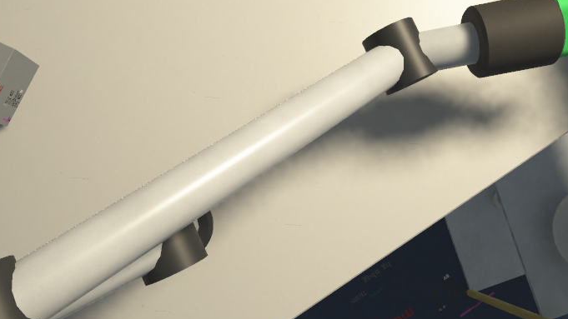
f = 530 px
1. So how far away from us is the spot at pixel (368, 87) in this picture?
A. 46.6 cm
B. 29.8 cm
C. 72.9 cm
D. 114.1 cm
A. 46.6 cm
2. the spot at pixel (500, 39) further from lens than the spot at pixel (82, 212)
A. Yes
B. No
B. No
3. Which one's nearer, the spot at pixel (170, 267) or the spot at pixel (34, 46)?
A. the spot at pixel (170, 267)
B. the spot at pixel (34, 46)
A. the spot at pixel (170, 267)
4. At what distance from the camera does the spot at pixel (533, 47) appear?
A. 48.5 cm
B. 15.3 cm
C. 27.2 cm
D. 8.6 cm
A. 48.5 cm
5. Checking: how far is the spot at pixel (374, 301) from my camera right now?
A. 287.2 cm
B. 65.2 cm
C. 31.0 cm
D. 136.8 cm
D. 136.8 cm
